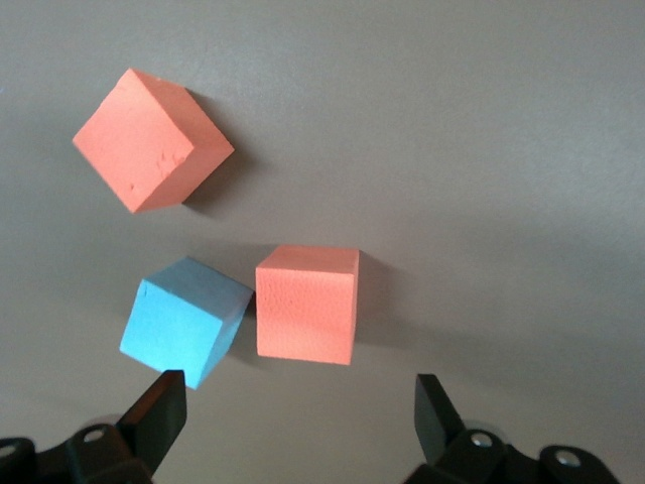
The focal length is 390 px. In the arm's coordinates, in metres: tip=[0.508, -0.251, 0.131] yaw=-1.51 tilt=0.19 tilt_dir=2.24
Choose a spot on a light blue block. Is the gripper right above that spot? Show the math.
Light blue block: pixel (188, 308)
Going straight down, the gripper lands at: (328, 323)
Error right in the image ~ -0.093 m
Error up in the image ~ 0.005 m
Image right, in the arm's axes = (cos(yaw), sin(yaw)) = (cos(-1.51), sin(-1.51)) = (0.061, -0.998)
Image up, in the arm's axes = (-sin(yaw), cos(yaw)) = (0.998, 0.061)
Move = error right * image right + error up * image up = -0.093 * (0.061, -0.998) + 0.005 * (0.998, 0.061) = (-0.001, 0.093) m
Target = tip + move = (0.508, -0.251) + (-0.001, 0.093) = (0.507, -0.158) m
Distance to move = sqrt((-0.001)**2 + 0.093**2) = 0.093 m
Lined up (within 0.02 m)? 0.093 >= 0.02, so no
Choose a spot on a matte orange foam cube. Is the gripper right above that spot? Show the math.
Matte orange foam cube: pixel (148, 140)
Going straight down, the gripper lands at: (328, 323)
Error right in the image ~ -0.107 m
Error up in the image ~ 0.111 m
Image right, in the arm's axes = (cos(yaw), sin(yaw)) = (cos(-1.51), sin(-1.51)) = (0.061, -0.998)
Image up, in the arm's axes = (-sin(yaw), cos(yaw)) = (0.998, 0.061)
Move = error right * image right + error up * image up = -0.107 * (0.061, -0.998) + 0.111 * (0.998, 0.061) = (0.104, 0.114) m
Target = tip + move = (0.508, -0.251) + (0.104, 0.114) = (0.612, -0.137) m
Distance to move = sqrt(0.104**2 + 0.114**2) = 0.154 m
Lined up (within 0.02 m)? 0.154 >= 0.02, so no
